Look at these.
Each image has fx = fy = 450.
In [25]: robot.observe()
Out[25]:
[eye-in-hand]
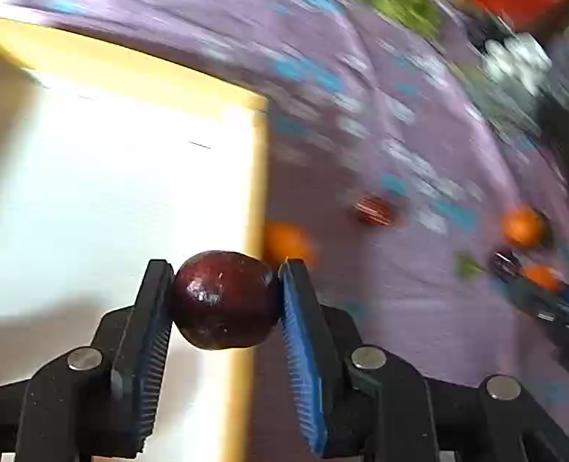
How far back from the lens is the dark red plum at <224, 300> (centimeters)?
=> 11.1
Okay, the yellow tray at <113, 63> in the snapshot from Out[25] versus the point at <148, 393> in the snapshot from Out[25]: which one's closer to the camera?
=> point at <148, 393> in the snapshot from Out[25]
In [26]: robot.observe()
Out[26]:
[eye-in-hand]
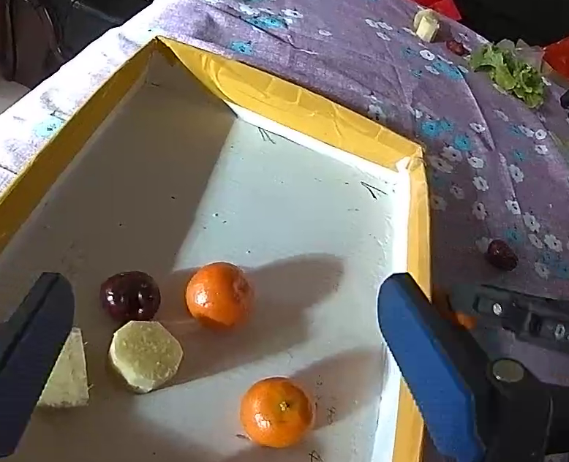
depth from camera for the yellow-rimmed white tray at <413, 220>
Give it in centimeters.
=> 30.6
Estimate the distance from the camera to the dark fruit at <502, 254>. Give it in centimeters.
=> 34.3
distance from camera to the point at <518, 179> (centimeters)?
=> 44.2
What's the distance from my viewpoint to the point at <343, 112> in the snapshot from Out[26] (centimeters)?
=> 33.0
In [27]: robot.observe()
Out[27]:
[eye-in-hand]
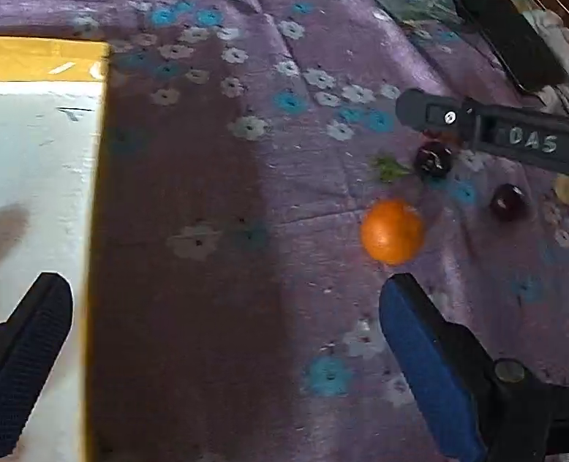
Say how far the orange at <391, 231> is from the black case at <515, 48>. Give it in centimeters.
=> 35.0
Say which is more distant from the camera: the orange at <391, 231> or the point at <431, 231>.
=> point at <431, 231>
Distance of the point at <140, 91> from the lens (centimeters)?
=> 29.0
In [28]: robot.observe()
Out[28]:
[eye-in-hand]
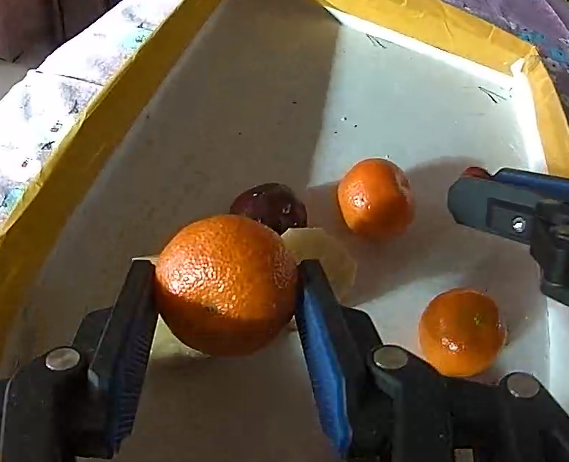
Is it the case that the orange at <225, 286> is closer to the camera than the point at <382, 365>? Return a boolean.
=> false
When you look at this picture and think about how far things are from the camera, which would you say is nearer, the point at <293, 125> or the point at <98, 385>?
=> point at <98, 385>
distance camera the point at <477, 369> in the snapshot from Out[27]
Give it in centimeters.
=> 8.5
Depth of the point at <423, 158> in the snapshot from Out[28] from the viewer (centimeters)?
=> 23.5
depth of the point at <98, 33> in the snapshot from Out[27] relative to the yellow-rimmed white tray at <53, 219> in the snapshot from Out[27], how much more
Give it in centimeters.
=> 9.1
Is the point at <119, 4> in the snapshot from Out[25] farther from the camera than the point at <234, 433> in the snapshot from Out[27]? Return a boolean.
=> true
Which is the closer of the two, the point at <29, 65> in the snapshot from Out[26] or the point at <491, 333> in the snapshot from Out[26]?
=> point at <491, 333> in the snapshot from Out[26]
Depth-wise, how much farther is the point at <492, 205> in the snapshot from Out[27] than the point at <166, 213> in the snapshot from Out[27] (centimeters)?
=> 6.2
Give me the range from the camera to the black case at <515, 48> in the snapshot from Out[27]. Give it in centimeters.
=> 44.0
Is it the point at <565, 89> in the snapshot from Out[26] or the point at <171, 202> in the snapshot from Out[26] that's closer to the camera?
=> point at <171, 202> in the snapshot from Out[26]
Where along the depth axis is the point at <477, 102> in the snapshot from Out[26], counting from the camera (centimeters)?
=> 52.3
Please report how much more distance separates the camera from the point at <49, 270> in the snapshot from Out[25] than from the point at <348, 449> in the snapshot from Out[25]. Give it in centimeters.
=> 12.9
